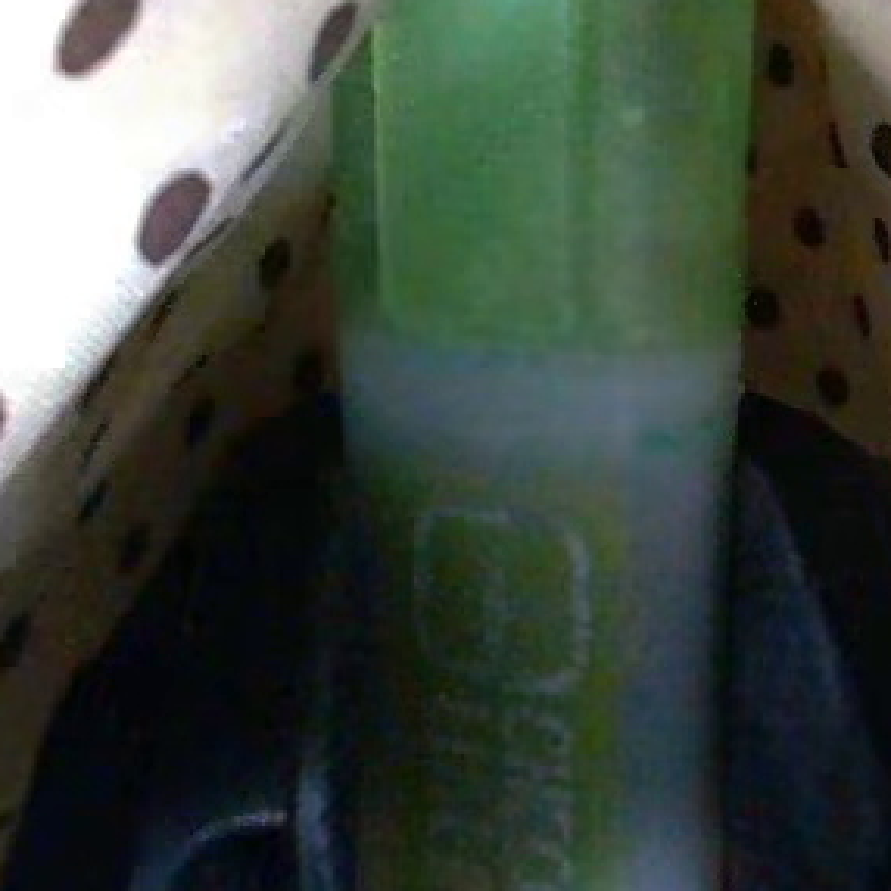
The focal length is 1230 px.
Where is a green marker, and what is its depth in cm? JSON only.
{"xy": [540, 197], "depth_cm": 7.3}
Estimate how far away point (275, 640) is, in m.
0.067
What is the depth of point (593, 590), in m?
0.077
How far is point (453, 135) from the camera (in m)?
0.074
